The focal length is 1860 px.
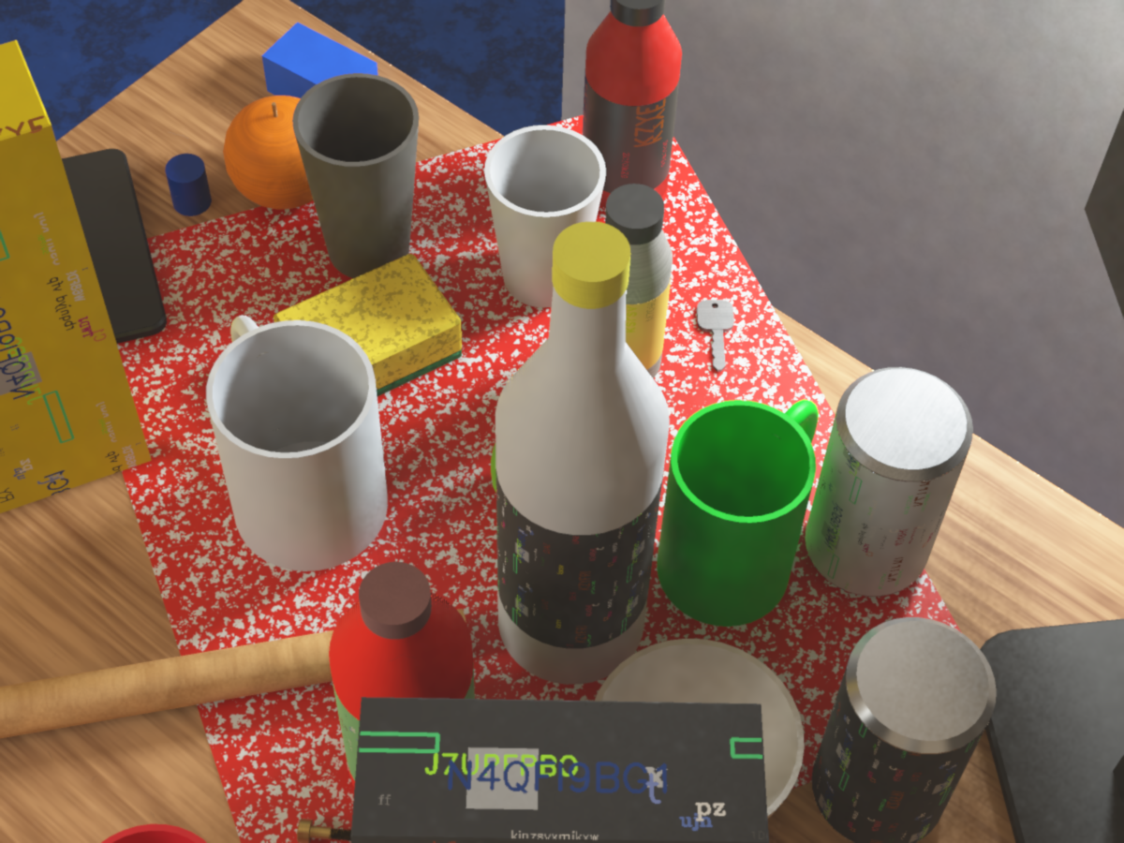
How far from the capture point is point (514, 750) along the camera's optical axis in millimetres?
707

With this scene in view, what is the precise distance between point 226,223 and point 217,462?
16.9 cm

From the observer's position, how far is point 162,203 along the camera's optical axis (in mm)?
1116

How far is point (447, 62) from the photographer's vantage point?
2.090 m

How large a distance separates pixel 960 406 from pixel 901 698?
161 mm

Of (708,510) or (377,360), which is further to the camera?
(377,360)

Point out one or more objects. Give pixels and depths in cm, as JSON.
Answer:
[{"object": "cup", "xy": [542, 185], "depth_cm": 106.3}, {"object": "key", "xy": [716, 326], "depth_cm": 106.9}]

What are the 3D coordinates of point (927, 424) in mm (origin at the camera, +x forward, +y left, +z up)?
(891, -175, -2)

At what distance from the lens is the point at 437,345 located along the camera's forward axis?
1.034 m

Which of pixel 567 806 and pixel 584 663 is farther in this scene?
pixel 584 663

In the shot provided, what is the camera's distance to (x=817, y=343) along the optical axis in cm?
106.9

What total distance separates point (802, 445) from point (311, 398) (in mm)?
262

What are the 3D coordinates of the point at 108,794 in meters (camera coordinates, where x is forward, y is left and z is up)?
(0.907, 0.221, -0.182)

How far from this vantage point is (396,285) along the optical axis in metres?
1.041

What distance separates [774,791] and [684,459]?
0.554 feet

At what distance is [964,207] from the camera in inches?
56.51

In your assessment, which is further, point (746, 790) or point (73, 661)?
point (73, 661)

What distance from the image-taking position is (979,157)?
4.555 ft
